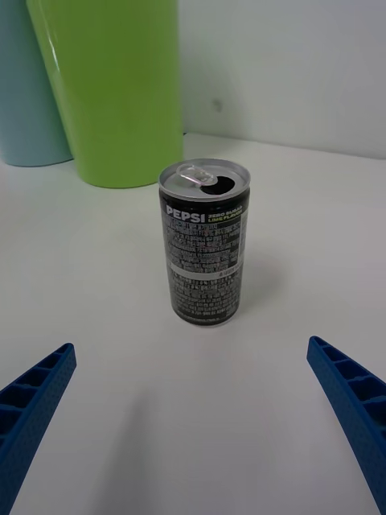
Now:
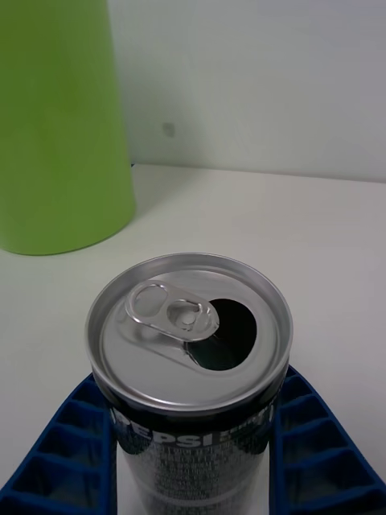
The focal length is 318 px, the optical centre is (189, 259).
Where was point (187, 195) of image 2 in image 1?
[225, 158]
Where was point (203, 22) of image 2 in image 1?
[252, 17]
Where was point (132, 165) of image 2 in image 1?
[184, 133]
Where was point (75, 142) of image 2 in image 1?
[145, 106]
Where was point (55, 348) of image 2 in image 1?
[119, 238]
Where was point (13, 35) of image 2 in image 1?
[116, 32]
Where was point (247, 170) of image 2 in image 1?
[278, 143]
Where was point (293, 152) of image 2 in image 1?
[318, 130]
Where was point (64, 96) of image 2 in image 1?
[142, 73]
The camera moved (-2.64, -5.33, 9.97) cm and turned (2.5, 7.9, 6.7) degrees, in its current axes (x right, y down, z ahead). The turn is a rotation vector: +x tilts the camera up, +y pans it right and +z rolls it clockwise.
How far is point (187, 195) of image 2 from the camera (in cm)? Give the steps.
Match in image 1: (225, 158)
Lens distortion: small
Corrected for the turn = (225, 158) rotated by (-2.5, -7.9, -6.7) degrees = (170, 172)
Disparity in y = 172 - 195 = -23 px
Pixels from centre = 172 - 259 = -87 px
Depth = (focal length × move down - pixels from centre × move ahead) / disparity = (318 × (-5.33) - (-87) × 9.97) / (-23) = (-1694.94 - (-867.39)) / (-23) = -827.55 / (-23) = 36.0 cm
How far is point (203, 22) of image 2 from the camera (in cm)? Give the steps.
Match in image 1: (252, 17)
Lens distortion: too large to triangulate
Depth by eye ≈ 32.9 cm
